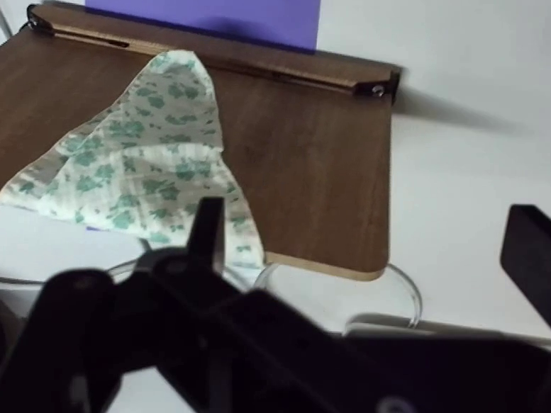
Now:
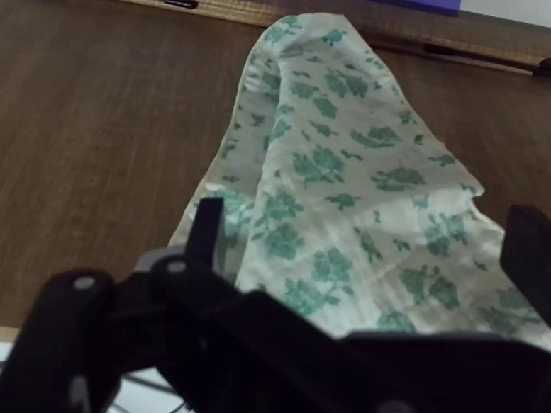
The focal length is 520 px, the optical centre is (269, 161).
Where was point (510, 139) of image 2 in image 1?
[296, 130]
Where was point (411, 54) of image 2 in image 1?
[264, 77]
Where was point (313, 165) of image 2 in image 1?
[122, 127]
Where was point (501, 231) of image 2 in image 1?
[228, 171]
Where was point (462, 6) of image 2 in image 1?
[318, 47]
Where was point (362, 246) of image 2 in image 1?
[124, 164]
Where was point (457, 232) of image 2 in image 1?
[204, 170]
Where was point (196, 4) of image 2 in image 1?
[127, 45]
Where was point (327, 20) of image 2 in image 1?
[184, 54]
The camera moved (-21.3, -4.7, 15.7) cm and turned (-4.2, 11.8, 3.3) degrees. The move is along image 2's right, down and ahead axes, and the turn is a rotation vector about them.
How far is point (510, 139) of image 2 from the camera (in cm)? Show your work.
Match in image 1: (296, 130)
Lens distortion: small
Corrected for the turn = (296, 130) rotated by (4.2, -11.8, -3.3) degrees = (185, 92)
Disparity in x = 185 - 510 = -325 px
Pixels from centre = 185 - 269 = -84 px
Depth = (focal length * move right - pixels from centre * move ahead) / disparity = (520 * (-21.3) - (-84) * 15.7) / (-325) = (-11076 - (-1318.8)) / (-325) = -9757.2 / (-325) = 30.0 cm
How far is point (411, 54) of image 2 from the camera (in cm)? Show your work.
Match in image 1: (264, 77)
Lens distortion: small
Corrected for the turn = (264, 77) rotated by (4.2, -11.8, -3.3) degrees = (148, 38)
Disparity in x = 148 - 411 = -263 px
Pixels from centre = 148 - 269 = -121 px
Depth = (focal length * move right - pixels from centre * move ahead) / disparity = (520 * (-21.3) - (-121) * 15.7) / (-263) = (-11076 - (-1899.7)) / (-263) = -9176.3 / (-263) = 34.9 cm
